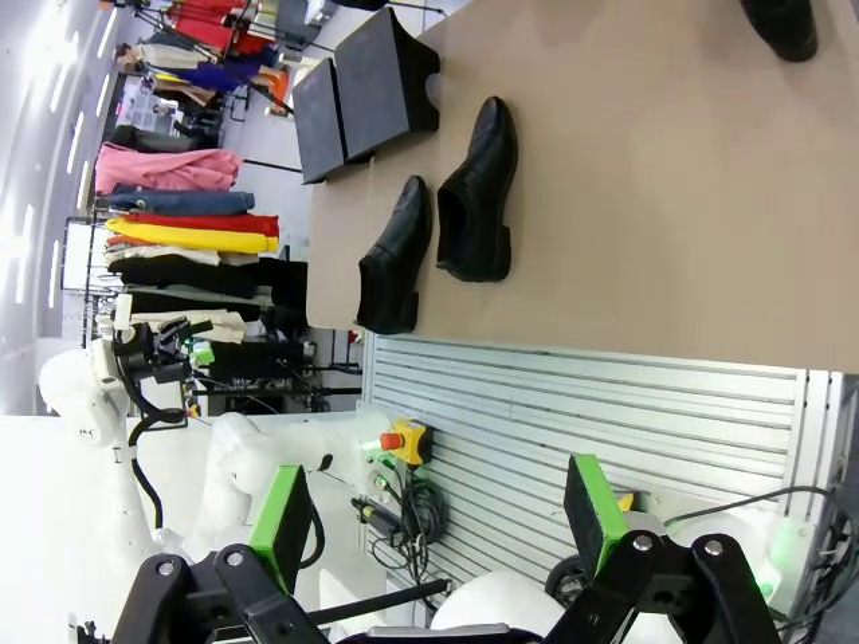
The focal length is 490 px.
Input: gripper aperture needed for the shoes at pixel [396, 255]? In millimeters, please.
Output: about 95 millimeters
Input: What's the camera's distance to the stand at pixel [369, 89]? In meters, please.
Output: about 0.822 meters
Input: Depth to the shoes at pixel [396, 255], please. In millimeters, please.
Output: about 786 millimeters
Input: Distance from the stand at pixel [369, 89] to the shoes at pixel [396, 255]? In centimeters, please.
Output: about 33.1 centimeters
